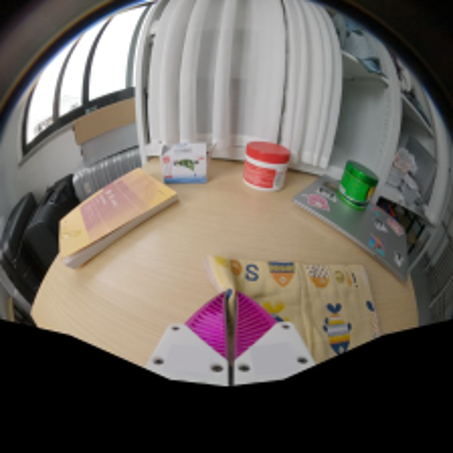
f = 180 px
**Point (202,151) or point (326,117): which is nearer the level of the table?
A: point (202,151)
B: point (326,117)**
A: point (202,151)

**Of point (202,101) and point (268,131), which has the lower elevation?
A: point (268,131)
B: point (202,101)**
A: point (268,131)

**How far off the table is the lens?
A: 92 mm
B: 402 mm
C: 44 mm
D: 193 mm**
D: 193 mm

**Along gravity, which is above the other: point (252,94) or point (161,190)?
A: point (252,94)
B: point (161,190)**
A: point (252,94)

